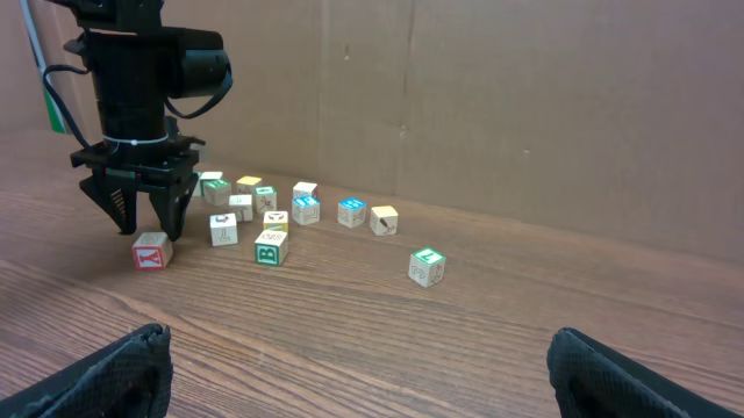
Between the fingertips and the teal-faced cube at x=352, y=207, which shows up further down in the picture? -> The fingertips.
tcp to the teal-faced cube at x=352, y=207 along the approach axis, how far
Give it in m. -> 0.413 m.
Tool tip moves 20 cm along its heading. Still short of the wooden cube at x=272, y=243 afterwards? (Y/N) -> Y.
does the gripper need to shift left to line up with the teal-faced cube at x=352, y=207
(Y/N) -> Y.
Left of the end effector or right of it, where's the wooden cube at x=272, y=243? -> Left.
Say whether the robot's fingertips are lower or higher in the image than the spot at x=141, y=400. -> Higher.
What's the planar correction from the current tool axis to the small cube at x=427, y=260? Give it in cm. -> 6.3 cm right and 15.6 cm down.
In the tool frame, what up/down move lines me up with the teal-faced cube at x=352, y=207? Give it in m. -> 0.149 m down.
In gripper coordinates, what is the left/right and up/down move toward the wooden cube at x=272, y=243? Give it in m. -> 0.113 m left and 0.146 m down.
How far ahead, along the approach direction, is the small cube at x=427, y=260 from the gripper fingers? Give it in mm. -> 285 mm.
